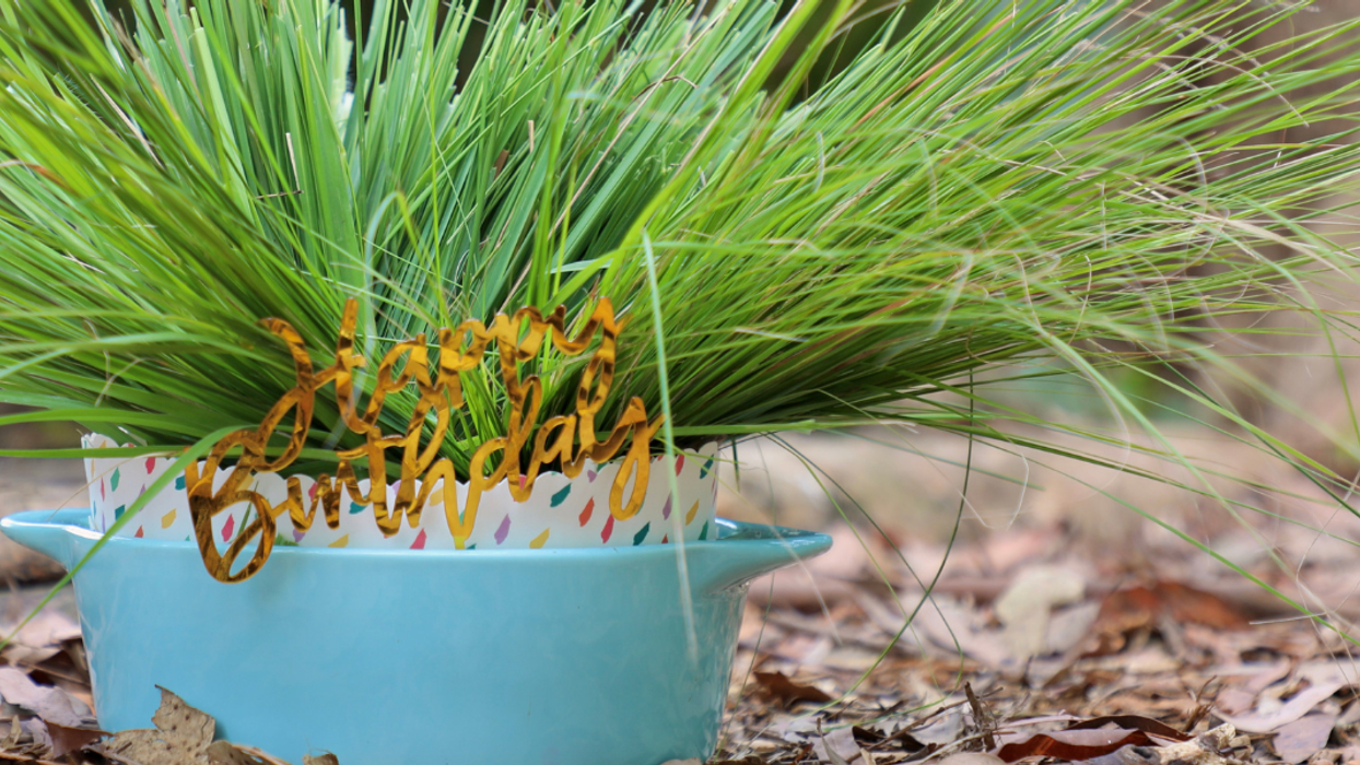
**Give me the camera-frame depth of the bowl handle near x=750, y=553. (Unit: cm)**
50.7 cm.

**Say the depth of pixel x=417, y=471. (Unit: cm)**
47.0 cm.

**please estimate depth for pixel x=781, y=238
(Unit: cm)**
47.0 cm.

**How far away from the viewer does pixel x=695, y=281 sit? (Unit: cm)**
48.5 cm.

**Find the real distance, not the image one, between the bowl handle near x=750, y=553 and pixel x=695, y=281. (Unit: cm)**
8.9 cm.

